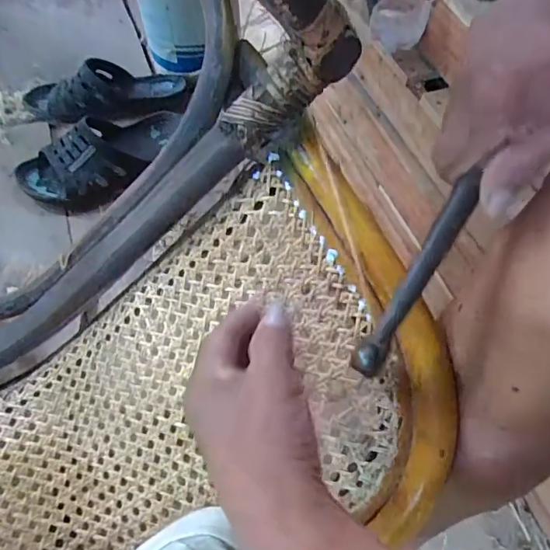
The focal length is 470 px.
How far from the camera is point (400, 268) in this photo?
0.995 ft

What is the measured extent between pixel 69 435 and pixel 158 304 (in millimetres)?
138

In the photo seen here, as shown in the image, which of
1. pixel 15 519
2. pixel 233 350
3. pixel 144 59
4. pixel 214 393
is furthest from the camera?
pixel 144 59

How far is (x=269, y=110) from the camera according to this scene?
1.051ft

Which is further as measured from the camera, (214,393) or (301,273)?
(301,273)

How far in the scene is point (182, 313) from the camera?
36.8 cm

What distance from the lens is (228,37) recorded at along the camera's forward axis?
356 millimetres

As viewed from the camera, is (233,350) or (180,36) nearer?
(233,350)

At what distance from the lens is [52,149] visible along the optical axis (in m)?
0.643

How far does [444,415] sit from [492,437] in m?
0.029

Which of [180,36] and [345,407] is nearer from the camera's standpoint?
[345,407]

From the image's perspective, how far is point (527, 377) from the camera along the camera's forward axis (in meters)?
0.264

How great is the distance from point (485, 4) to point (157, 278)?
1.264 ft

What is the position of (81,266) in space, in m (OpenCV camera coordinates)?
(-0.162, -0.007, 0.394)

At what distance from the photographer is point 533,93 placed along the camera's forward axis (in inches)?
8.37

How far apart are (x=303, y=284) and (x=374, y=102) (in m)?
0.336

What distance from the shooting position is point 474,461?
0.915ft

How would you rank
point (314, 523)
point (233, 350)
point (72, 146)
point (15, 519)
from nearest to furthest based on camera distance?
point (314, 523), point (233, 350), point (15, 519), point (72, 146)

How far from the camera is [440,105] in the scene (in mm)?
469

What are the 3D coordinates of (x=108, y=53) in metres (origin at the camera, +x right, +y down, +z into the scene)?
(-0.313, -0.417, 0.886)

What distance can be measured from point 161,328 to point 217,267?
0.228ft

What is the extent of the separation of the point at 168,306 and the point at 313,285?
0.124 metres

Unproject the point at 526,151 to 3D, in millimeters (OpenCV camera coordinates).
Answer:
(121, -60, 228)
